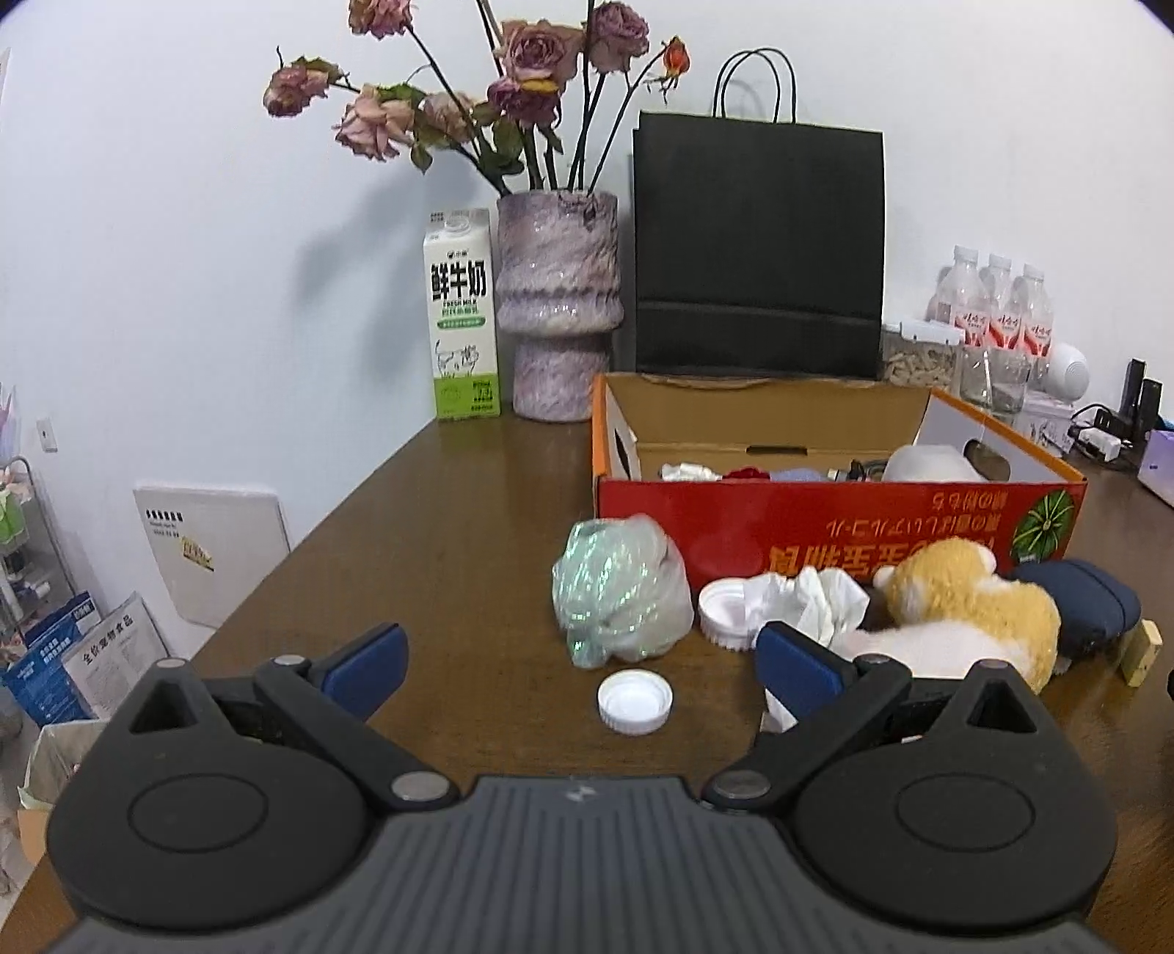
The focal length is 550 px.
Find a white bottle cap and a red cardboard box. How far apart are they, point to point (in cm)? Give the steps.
White bottle cap: pixel (635, 703), depth ≈ 21.1 cm
Red cardboard box: pixel (837, 518), depth ≈ 26.0 cm
Difference across the image ≈ 13.1 cm
Depth difference = 26.0 − 21.1 = 4.9 cm
Distance = √(difference across the image² + depth difference²) = √(13.1² + 4.9²) = 14.0 cm
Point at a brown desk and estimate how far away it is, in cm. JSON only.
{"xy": [456, 529], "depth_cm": 37.4}
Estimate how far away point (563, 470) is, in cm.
46.6
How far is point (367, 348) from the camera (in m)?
0.69
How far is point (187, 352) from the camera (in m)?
0.73
